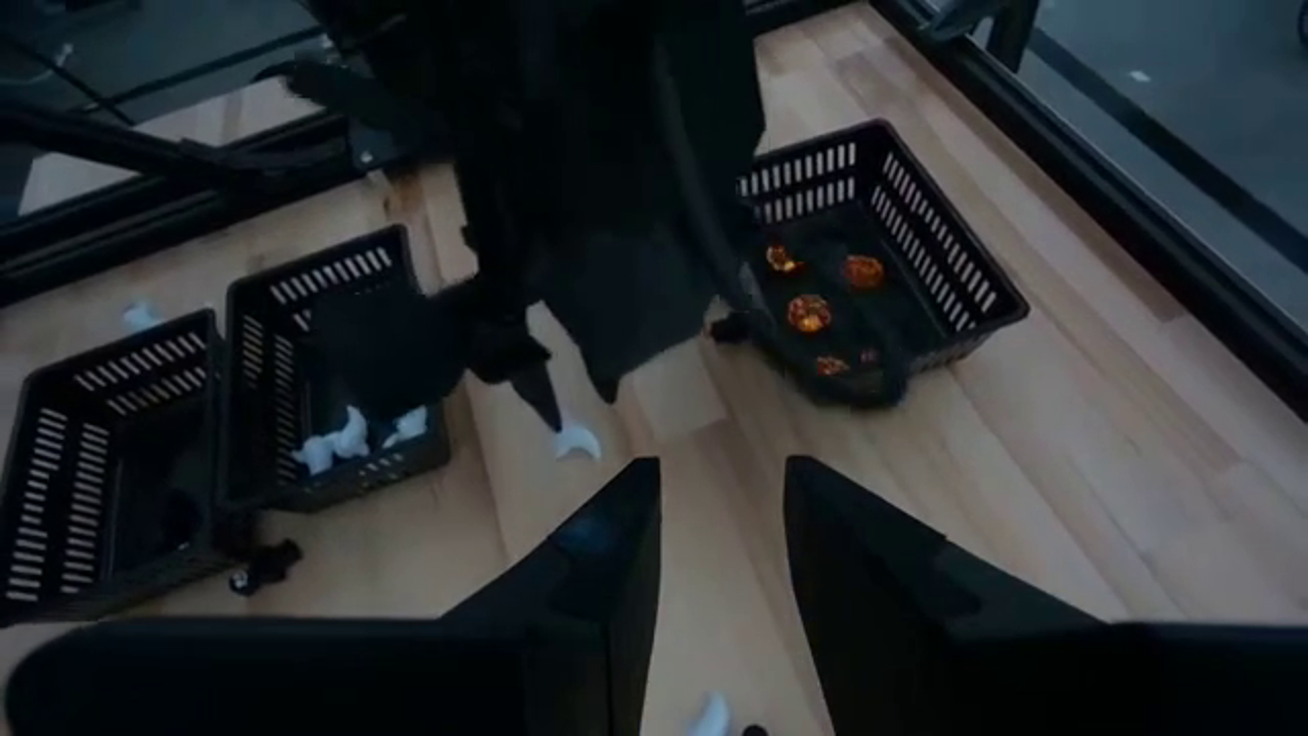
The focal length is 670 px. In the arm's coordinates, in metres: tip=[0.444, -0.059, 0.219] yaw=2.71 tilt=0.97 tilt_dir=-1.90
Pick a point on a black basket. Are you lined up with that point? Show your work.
Black basket: pixel (289, 397)
Where the gripper would land if it went straight down: (758, 701)
Offset right in the picture ≈ -0.263 m
Offset up in the picture ≈ 0.165 m
Picture right, in the arm's axes = (cos(yaw), sin(yaw)) = (cos(2.71), sin(2.71)) = (-0.908, 0.418)
Picture up, in the arm's axes = (-sin(yaw), cos(yaw)) = (-0.418, -0.908)
Move = offset right · picture right + offset up · picture up = -0.263 · (-0.908, 0.418) + 0.165 · (-0.418, -0.908) = (0.170, -0.260) m
New position = tip + move = (0.444, -0.059) + (0.170, -0.260) = (0.614, -0.319) m
Distance to move = √(0.170² + (-0.260)²) = 0.311 m
Lined up (within 0.02 m)? 0.311 ≥ 0.02, so no
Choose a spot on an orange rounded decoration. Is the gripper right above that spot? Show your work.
Orange rounded decoration: pixel (806, 313)
Where the gripper would land if it went straight down: (758, 701)
Offset right in the picture ≈ 0.044 m
Offset up in the picture ≈ 0.200 m
Picture right, in the arm's axes = (cos(yaw), sin(yaw)) = (cos(2.71), sin(2.71)) = (-0.908, 0.418)
Picture up, in the arm's axes = (-sin(yaw), cos(yaw)) = (-0.418, -0.908)
Move = offset right · picture right + offset up · picture up = 0.044 · (-0.908, 0.418) + 0.200 · (-0.418, -0.908) = (-0.124, -0.163) m
New position = tip + move = (0.444, -0.059) + (-0.124, -0.163) = (0.320, -0.222) m
Distance to move = √((-0.124)² + (-0.163)²) = 0.205 m
Lined up (within 0.02 m)? 0.205 ≥ 0.02, so no
